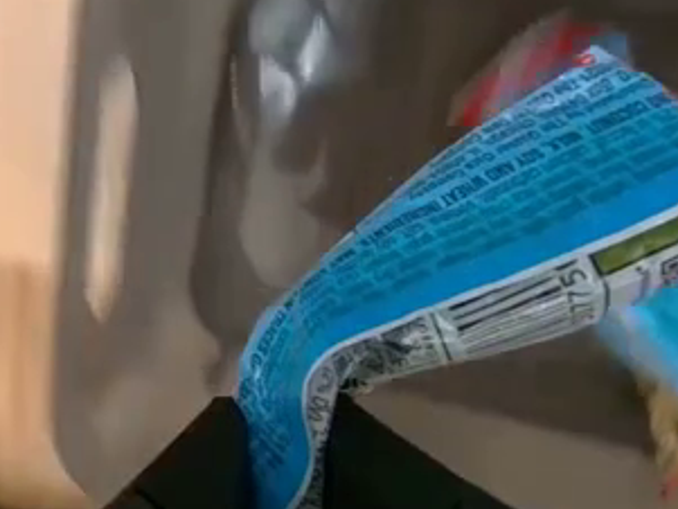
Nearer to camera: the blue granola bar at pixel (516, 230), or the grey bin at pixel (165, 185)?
The blue granola bar
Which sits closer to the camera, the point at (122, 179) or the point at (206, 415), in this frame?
The point at (206, 415)
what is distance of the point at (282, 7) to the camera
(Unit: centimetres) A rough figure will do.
20 centimetres
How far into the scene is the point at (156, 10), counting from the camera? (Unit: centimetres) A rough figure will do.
21 centimetres
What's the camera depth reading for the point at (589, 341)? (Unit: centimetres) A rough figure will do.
22 centimetres
